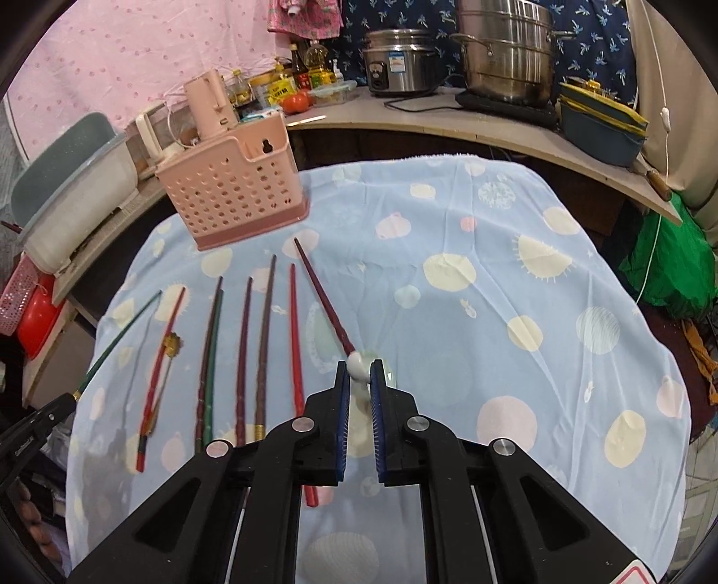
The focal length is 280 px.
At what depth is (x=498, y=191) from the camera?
1.042 ft

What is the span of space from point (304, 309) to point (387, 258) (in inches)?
3.84

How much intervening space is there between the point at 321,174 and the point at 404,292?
0.266 meters

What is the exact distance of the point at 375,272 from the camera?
274 millimetres

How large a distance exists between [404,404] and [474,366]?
0.135 meters

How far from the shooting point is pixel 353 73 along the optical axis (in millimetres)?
1012

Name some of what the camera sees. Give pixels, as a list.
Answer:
- green bag (668, 265)
- white ceramic spoon (357, 365)
- rice cooker (399, 61)

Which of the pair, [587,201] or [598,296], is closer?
[598,296]

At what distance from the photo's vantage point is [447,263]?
0.264 metres

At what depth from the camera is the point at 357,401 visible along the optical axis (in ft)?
0.637

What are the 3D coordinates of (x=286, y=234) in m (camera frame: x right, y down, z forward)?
(-0.097, -0.088, 0.343)

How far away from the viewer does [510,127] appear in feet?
1.591

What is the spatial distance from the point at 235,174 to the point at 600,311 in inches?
16.89

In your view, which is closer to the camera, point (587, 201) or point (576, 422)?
point (576, 422)

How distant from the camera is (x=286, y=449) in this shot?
61 millimetres

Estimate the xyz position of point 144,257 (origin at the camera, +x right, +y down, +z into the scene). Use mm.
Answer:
(-397, -82, 391)

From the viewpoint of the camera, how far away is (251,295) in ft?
0.944

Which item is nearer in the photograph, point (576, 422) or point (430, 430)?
point (430, 430)
